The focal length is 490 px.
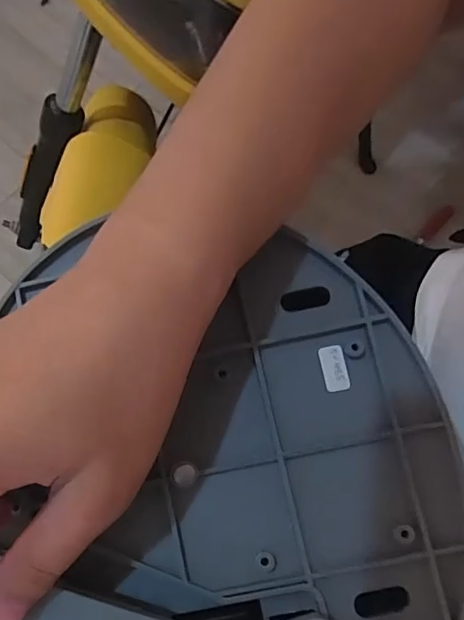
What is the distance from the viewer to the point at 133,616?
0.513 feet

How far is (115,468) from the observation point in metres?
0.149

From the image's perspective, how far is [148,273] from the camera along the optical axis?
0.165 metres

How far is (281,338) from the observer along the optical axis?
22.2 centimetres

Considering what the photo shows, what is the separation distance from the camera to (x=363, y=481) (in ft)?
0.690

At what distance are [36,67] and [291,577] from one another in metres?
1.203

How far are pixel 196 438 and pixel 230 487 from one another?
0.029 metres

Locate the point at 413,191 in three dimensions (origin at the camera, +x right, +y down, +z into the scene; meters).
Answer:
(0.320, -0.190, 1.055)

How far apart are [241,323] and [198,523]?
0.090 meters

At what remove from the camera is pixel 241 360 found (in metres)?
0.217

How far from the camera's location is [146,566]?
0.185 metres

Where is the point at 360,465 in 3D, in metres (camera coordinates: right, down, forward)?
(0.053, 0.072, 0.213)

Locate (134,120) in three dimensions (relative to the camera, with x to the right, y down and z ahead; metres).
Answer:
(-0.123, -0.201, 0.605)

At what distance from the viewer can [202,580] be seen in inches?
7.33

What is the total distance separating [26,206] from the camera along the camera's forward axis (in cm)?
65.7
